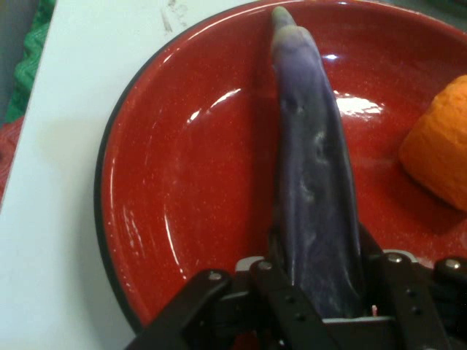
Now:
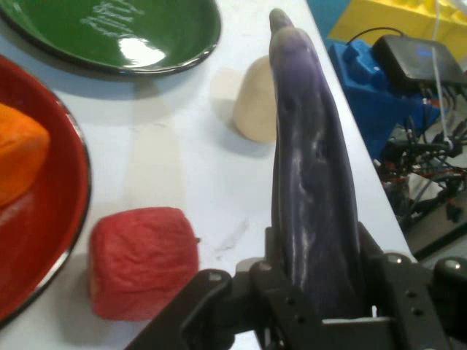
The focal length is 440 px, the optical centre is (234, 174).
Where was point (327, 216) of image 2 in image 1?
moved
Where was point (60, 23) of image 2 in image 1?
out of view
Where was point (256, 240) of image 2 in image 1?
out of view
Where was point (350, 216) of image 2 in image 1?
moved
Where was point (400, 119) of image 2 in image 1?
out of view
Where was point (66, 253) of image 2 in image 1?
out of view
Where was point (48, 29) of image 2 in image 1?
out of view
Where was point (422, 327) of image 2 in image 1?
on the gripper
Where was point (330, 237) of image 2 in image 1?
moved
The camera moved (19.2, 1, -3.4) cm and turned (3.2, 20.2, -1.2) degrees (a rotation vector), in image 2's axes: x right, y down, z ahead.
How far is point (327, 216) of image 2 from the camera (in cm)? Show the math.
In image 1: it moved, so can't triangulate
Depth ≈ 16.8 cm
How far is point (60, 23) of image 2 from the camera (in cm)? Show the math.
In image 1: out of view, so can't triangulate
Depth ≈ 41.4 cm
